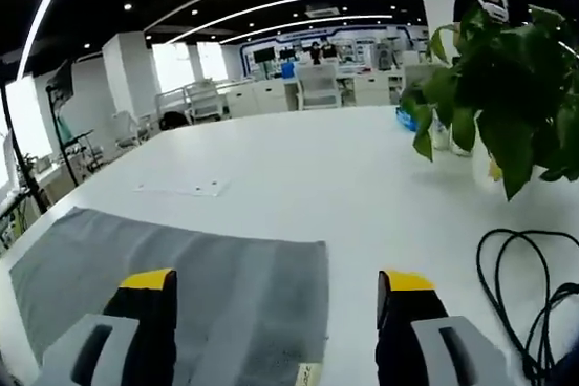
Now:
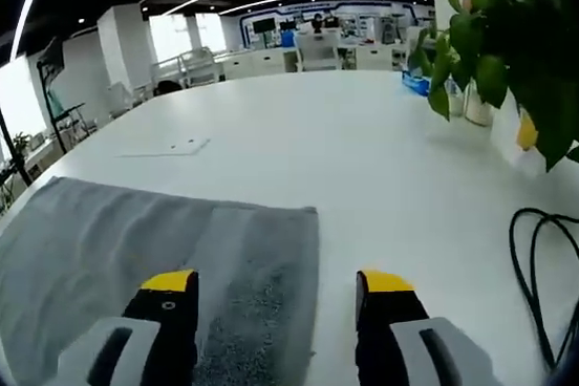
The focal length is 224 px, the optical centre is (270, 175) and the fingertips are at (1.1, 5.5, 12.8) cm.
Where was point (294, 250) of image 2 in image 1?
[308, 276]
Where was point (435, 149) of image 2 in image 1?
[421, 183]
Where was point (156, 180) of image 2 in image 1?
[187, 218]
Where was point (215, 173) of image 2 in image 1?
[239, 214]
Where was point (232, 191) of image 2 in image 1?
[255, 229]
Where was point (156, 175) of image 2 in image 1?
[186, 214]
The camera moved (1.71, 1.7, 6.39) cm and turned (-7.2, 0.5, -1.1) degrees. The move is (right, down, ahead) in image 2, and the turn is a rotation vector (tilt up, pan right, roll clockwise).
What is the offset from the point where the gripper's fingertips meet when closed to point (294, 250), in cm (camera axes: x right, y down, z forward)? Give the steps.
Same point in image 1: (308, 276)
Lens distortion: small
With the camera's turn undone = (308, 276) rotated by (7.2, -0.5, 1.1) degrees = (303, 244)
Parallax in x = 303 − 294 = 9 px, too small to triangulate
Depth by eye ≈ 16.3 cm
Right of the camera ≈ 1.8 cm
Down from the camera ≈ 5.7 cm
Offset = (right, down, depth) − fingertips = (1.8, 5.7, 16.3) − (1.1, 5.5, 12.8) = (0.7, 0.2, 3.5) cm
Between the fingers? no
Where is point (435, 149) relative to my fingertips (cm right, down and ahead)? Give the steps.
Same point in image 1: (421, 183)
Lens distortion: too large to triangulate
Depth by eye ≈ 23.8 cm
Right of the camera ≈ 22.1 cm
Down from the camera ≈ -3.5 cm
Offset = (right, down, depth) − fingertips = (22.1, -3.5, 23.8) − (1.1, 5.5, 12.8) = (21.0, -9.0, 11.0) cm
Between the fingers? no
